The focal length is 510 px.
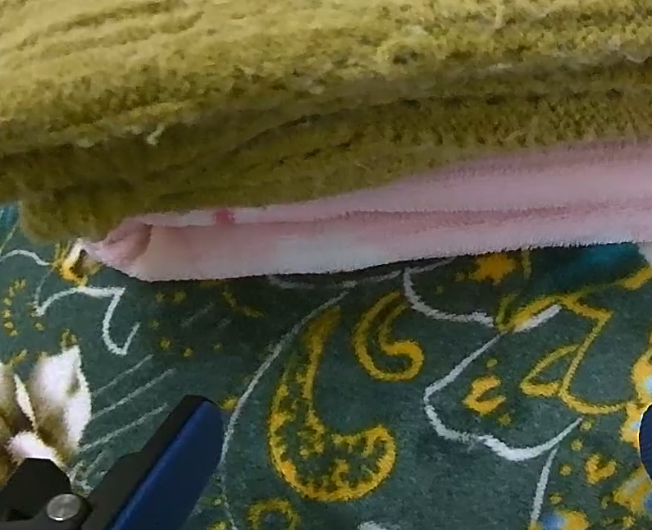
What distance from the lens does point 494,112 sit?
9.8 cm

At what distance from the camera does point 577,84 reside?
8.4cm

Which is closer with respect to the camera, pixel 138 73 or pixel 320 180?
pixel 138 73

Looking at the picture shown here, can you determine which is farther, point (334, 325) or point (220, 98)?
point (334, 325)

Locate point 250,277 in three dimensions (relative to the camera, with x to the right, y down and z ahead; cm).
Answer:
(-2.7, 0.5, 17.8)

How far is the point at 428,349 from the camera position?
152 millimetres

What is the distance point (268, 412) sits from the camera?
0.16m

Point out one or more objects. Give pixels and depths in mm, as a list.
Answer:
- folded pink fleece garment (541, 198): 115 mm
- green floral blanket (417, 412): 146 mm

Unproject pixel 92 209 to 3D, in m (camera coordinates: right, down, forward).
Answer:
(-0.059, -0.013, 0.116)

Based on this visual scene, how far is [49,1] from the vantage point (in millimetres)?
98

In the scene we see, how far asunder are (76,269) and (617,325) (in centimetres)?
22.2

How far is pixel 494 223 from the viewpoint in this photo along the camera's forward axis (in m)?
0.14

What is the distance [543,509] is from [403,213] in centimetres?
9.6

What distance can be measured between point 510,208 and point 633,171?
0.03 meters

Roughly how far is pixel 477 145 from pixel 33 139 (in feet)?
0.31

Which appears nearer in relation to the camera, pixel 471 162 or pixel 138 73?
pixel 138 73

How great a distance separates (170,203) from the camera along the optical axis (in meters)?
0.13

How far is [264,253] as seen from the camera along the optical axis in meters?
0.16
